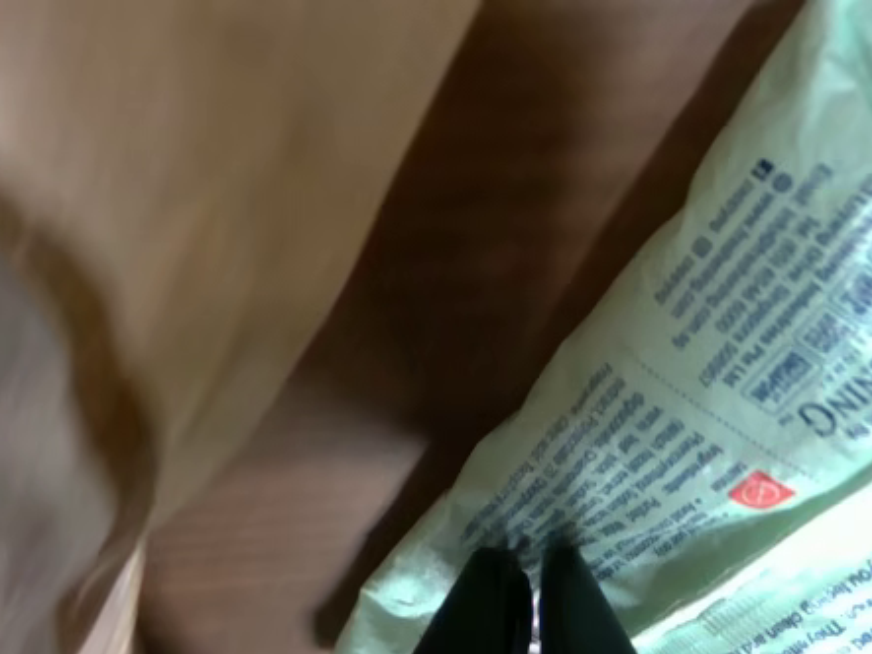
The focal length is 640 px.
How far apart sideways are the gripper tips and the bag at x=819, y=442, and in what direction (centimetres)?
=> Right by 4.0 cm
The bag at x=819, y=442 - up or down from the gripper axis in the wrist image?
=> Up
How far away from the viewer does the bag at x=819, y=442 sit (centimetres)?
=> About 8.1 cm
